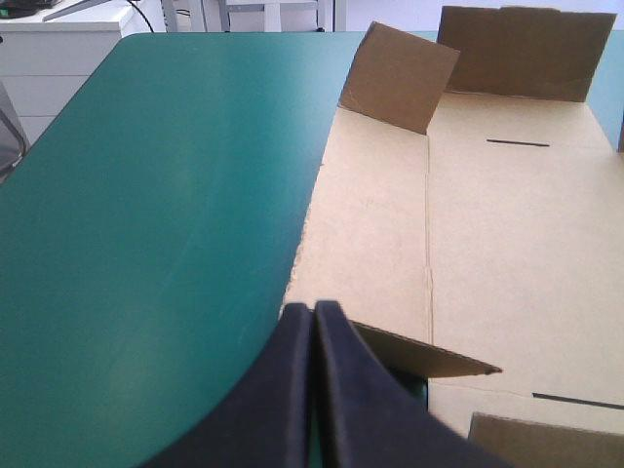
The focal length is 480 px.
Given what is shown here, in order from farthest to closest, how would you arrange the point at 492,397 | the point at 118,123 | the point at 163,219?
the point at 118,123 > the point at 163,219 > the point at 492,397

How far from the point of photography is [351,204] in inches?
16.59

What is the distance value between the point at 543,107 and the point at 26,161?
55.7cm

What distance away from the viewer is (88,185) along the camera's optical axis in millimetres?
454

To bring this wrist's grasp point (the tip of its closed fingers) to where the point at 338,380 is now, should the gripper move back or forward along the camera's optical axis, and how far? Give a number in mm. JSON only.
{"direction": "back", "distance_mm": 39}

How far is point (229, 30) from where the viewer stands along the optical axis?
2.799m

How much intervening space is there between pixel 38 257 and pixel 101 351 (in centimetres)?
11.5

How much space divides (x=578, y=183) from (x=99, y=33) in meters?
1.312

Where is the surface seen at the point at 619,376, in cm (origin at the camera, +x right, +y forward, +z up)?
(19.3, 30.2, -10.4)

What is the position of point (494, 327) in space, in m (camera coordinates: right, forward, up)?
(0.127, 0.330, -0.080)

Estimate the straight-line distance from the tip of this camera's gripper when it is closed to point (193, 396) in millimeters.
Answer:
206

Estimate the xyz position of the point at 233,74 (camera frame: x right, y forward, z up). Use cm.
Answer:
(-9.7, 63.0, 17.7)

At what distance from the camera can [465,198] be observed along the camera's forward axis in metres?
0.435

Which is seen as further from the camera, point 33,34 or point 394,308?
point 33,34

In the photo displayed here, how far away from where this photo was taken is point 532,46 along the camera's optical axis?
1.726ft

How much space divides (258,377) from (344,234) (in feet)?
1.025

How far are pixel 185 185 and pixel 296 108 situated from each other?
0.177m

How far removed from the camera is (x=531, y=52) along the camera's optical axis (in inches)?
20.89

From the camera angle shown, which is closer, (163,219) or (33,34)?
(163,219)

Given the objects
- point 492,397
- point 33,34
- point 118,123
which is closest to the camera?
point 492,397

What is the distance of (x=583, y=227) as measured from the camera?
15.91 inches

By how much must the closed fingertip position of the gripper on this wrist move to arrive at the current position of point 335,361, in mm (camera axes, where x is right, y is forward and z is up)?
(3, -33, 4)

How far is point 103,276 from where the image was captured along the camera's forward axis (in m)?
0.369

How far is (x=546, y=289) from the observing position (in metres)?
0.355

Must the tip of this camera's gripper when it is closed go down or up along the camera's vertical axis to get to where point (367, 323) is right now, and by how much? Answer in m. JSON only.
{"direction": "down", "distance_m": 0.046}

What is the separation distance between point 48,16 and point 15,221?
1199 millimetres

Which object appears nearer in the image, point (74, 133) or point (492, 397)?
point (492, 397)
